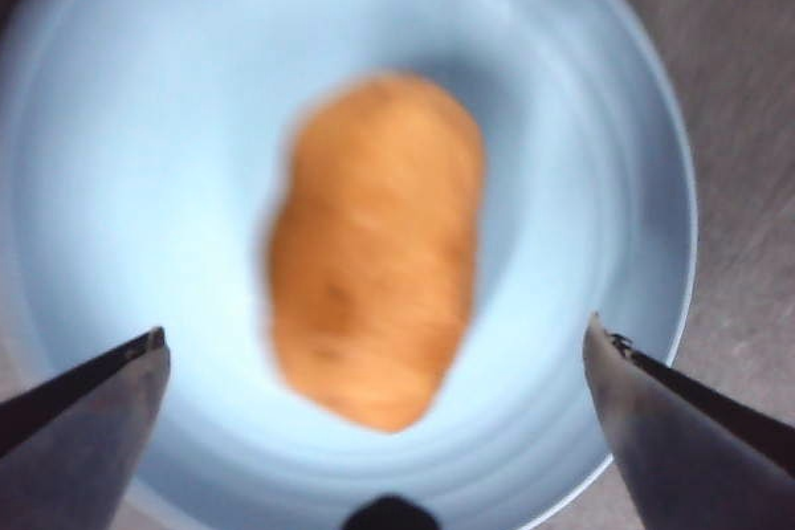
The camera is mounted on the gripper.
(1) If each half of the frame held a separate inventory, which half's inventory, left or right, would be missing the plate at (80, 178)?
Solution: Right.
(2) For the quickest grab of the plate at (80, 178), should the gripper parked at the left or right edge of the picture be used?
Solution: Left.
